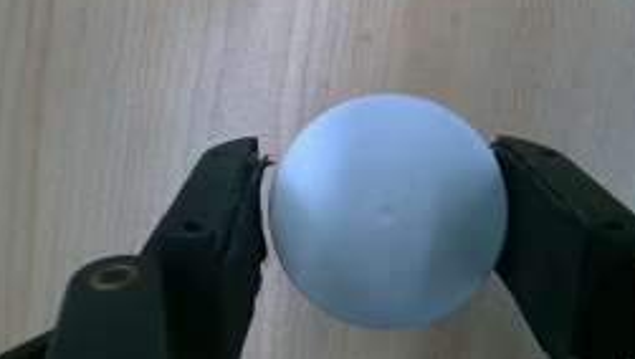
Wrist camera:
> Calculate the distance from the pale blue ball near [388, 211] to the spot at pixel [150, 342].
Around 4.3 cm.
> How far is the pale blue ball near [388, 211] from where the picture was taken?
About 8.8 cm.
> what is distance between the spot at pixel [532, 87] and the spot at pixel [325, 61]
Approximately 5.4 cm.
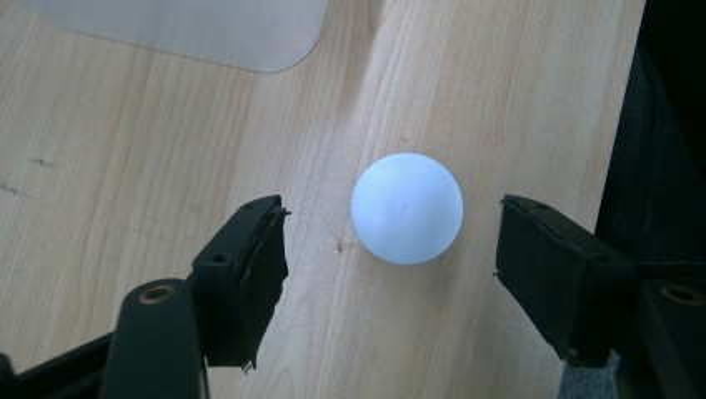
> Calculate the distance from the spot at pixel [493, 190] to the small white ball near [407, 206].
Around 6.9 cm.
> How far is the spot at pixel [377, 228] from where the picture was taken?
About 12.8 cm.
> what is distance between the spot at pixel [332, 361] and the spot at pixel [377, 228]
Approximately 8.9 cm.
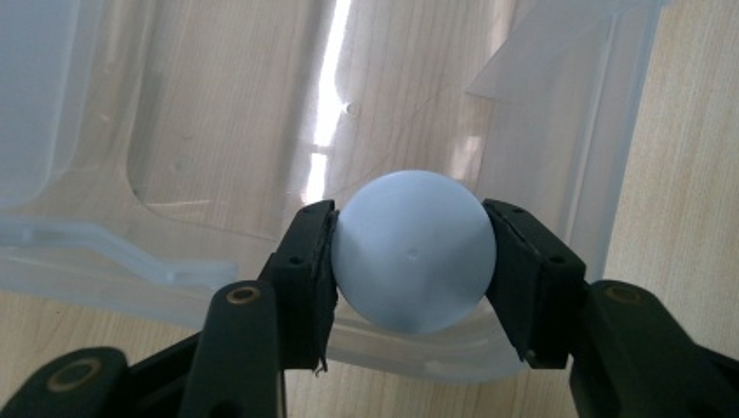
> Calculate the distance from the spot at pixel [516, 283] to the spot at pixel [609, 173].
Around 13.9 cm.
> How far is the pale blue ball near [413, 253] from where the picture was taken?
About 8.5 cm.
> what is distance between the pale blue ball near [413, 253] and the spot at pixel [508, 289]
Approximately 2.2 cm.
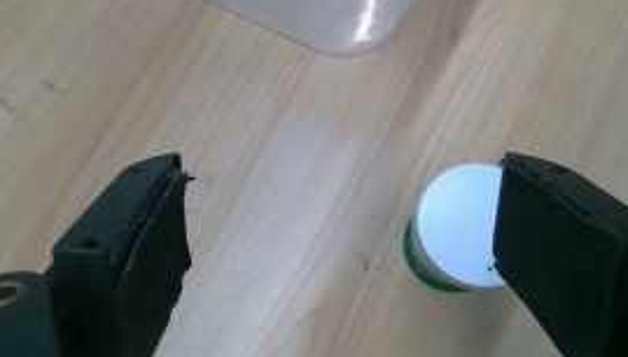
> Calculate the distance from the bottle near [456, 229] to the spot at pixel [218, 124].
Around 12.4 cm.
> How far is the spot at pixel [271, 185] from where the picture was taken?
About 22.9 cm.
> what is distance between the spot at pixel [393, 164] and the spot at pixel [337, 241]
Approximately 4.2 cm.
